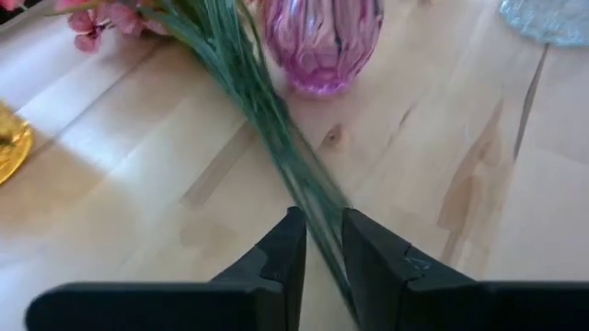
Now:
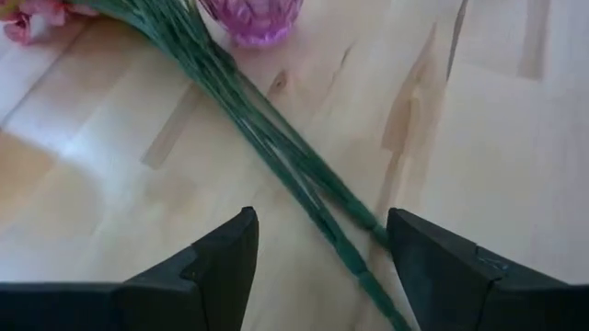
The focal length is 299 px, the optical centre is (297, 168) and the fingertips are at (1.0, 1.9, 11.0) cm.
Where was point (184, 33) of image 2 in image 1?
[250, 71]
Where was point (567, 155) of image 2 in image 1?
out of view
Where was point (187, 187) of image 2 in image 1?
[223, 233]
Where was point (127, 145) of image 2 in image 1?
[172, 178]
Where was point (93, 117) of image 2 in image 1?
[144, 142]
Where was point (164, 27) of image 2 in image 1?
[232, 61]
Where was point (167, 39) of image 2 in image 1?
[232, 74]
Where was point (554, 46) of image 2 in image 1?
out of view
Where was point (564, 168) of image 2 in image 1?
out of view
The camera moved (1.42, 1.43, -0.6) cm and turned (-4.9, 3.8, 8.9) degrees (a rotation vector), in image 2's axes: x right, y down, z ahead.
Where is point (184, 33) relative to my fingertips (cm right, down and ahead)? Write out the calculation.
Same point in image 1: (250, 71)
Lens distortion: small
With the camera's turn undone = (250, 71) rotated by (4.9, -3.8, -8.9) degrees = (210, 51)
Parallax in x = 210 - 184 = 26 px
Pixels from centre = 210 - 297 = -87 px
Depth = (focal length * move right - pixels from centre * move ahead) / parallax = (299 * 1.42 - (-87) * (-0.6)) / 26 = (424.58 - 52.2) / 26 = 372.38 / 26 = 14.3 cm
Right of the camera = (x - centre x) * depth / focal length = (184 - 297) * 14.3 / 299 = -5.4 cm
Down from the camera = (y - centre y) * depth / focal length = (33 - 168) * 14.3 / 299 = -6.5 cm
From the fingertips = (right, down, depth) - fingertips = (-5.4, -6.5, 14.3) - (1.0, 1.9, 11.0) = (-6.4, -8.4, 3.3) cm
Would closing now pinch that exact spot? no
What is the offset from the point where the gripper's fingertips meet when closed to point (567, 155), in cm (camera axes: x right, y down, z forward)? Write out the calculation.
Same point in image 1: out of view, so can't triangulate
Depth ~ 12.9 cm
Right of the camera ~ 11.8 cm
Down from the camera ~ -0.5 cm
From the fingertips = (right, down, depth) - fingertips = (11.8, -0.5, 12.9) - (1.0, 1.9, 11.0) = (10.8, -2.4, 1.9) cm
Would closing now pinch that exact spot? no
